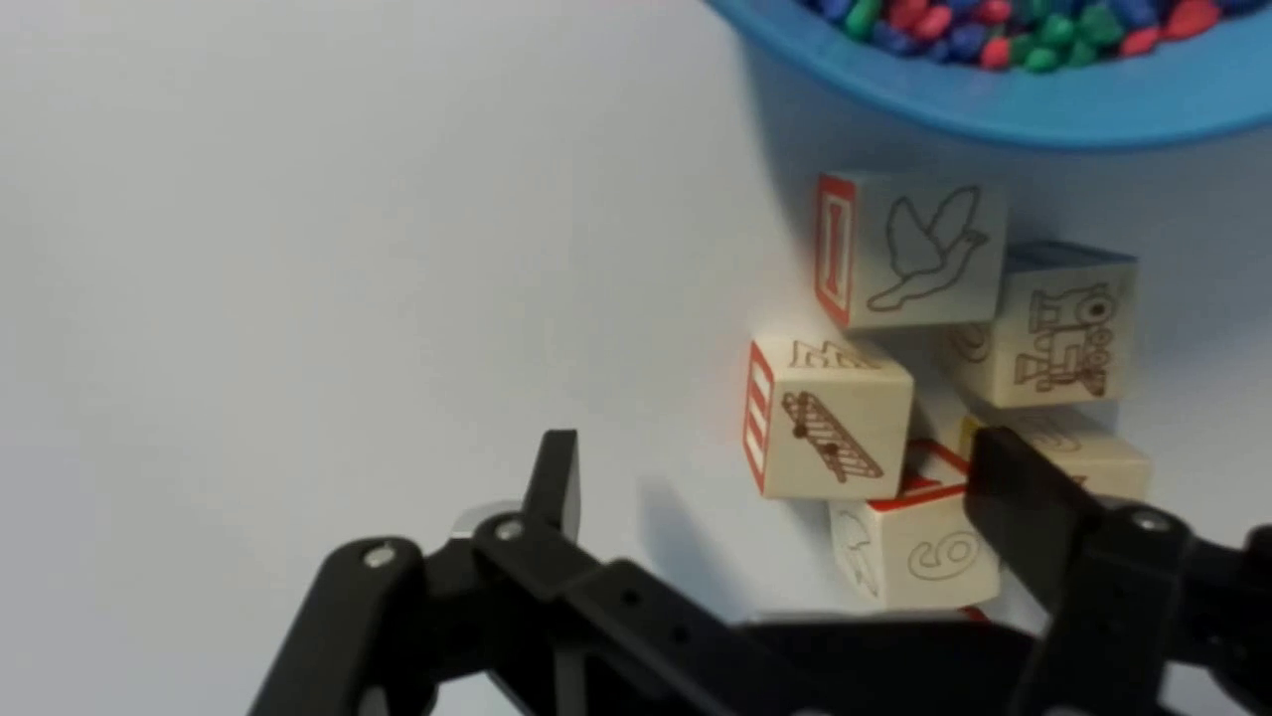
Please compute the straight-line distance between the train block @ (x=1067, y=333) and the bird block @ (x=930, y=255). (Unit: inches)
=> 1.4 in
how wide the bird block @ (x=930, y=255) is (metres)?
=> 0.038 m
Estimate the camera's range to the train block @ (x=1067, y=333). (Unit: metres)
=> 0.151 m
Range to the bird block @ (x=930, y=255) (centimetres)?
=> 14.4 cm
